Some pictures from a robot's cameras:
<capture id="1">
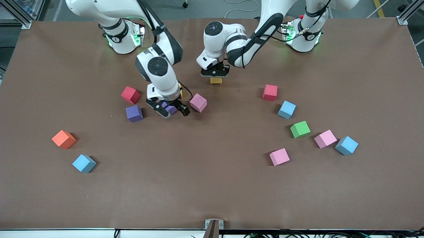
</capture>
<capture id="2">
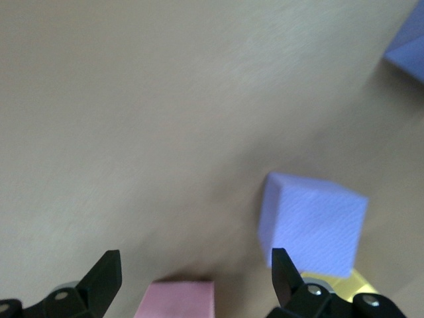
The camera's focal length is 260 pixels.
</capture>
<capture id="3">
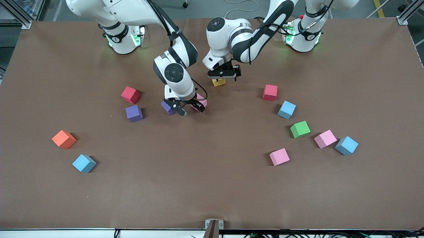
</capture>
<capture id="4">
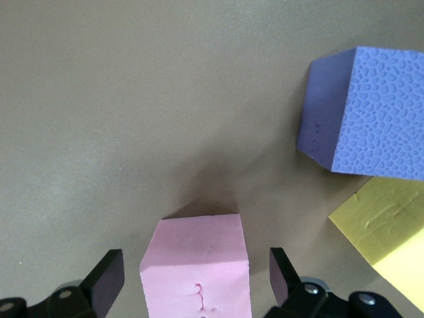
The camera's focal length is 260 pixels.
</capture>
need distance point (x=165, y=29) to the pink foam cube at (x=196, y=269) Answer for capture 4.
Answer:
15.1 cm
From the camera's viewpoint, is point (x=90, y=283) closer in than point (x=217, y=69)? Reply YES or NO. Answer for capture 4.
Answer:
YES
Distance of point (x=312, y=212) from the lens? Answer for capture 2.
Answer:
18.0 cm
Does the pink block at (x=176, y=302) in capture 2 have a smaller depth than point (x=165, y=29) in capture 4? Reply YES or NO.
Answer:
NO
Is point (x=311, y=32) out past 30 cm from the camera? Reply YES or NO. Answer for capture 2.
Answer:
NO
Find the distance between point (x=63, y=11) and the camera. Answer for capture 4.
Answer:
16.8 cm
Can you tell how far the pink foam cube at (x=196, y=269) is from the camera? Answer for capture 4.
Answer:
14.1 cm
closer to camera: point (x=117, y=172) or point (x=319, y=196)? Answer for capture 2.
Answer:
Point (x=319, y=196)
